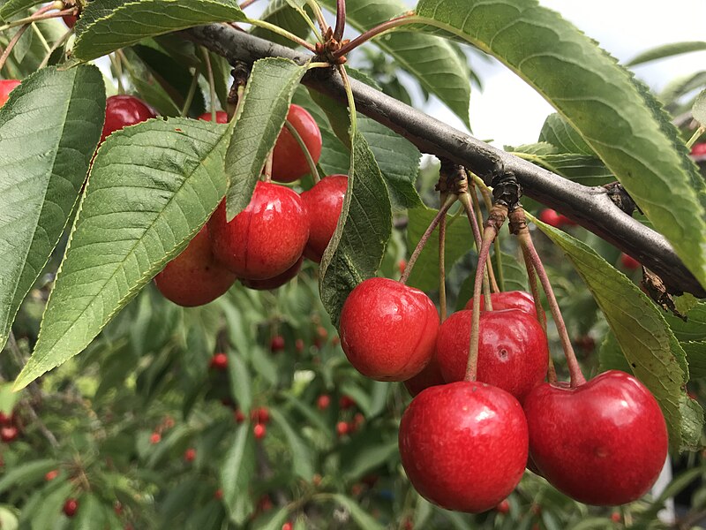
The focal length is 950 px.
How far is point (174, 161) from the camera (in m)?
0.167
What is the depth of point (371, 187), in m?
0.178
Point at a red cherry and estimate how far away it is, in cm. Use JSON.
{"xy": [598, 437], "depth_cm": 15.5}
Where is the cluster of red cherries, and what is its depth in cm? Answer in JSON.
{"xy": [500, 402], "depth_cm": 15.8}
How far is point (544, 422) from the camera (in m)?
0.160
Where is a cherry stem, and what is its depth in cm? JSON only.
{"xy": [478, 281], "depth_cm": 17.1}
